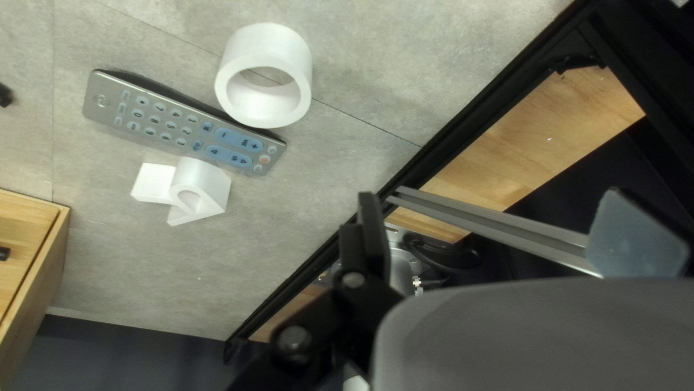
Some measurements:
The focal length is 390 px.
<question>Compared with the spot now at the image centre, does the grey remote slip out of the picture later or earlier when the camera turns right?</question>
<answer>earlier</answer>
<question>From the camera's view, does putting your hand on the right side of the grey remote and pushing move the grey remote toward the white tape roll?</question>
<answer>no</answer>
